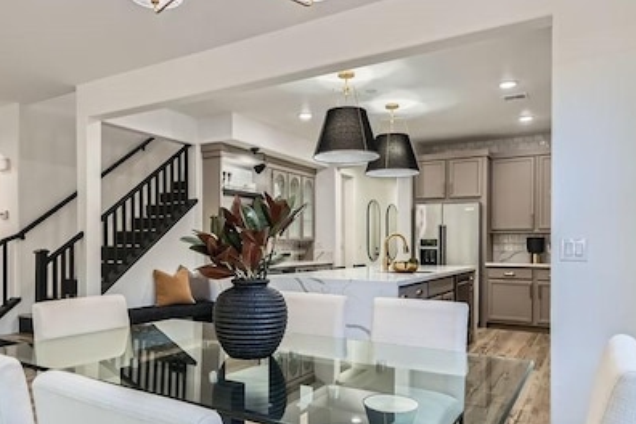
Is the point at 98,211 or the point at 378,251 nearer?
the point at 98,211

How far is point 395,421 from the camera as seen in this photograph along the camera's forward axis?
139cm

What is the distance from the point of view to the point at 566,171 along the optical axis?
2627mm

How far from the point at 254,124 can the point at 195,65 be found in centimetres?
231

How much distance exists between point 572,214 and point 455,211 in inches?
187

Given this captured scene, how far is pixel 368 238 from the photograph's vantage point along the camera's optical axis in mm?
8700

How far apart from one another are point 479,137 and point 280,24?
4.72 m

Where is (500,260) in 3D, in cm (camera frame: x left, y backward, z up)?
(-271, -756, -75)

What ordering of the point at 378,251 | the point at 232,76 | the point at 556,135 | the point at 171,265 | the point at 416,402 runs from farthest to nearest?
the point at 378,251 > the point at 171,265 > the point at 232,76 > the point at 556,135 > the point at 416,402

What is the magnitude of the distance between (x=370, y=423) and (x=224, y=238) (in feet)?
3.13

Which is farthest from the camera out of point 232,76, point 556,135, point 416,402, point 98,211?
point 98,211

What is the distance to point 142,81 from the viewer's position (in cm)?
434

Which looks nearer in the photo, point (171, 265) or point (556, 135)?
point (556, 135)

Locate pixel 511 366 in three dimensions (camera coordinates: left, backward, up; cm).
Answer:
(-78, -202, -63)

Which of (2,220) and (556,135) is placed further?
(2,220)

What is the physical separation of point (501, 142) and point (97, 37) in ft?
18.8

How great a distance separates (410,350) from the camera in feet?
7.42

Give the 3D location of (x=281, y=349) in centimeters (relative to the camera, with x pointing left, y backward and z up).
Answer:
(17, -226, -63)

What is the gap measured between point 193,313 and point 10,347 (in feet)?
9.86

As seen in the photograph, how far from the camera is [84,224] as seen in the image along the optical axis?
470 centimetres

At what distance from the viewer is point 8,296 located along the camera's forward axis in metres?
5.23

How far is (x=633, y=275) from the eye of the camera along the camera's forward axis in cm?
245

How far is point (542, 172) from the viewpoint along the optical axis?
7.08 m
